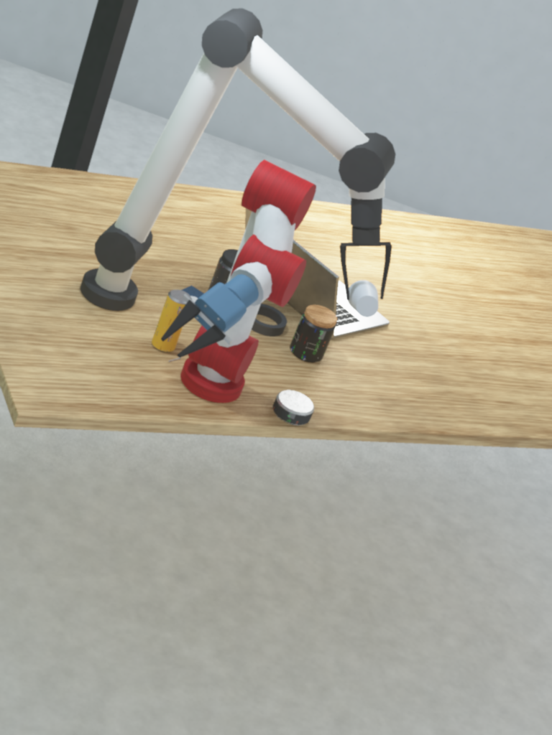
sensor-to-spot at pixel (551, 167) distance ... 6.31 m
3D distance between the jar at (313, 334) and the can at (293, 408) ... 0.26 m
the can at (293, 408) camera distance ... 3.16 m
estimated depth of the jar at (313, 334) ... 3.36 m
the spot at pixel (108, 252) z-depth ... 3.24 m
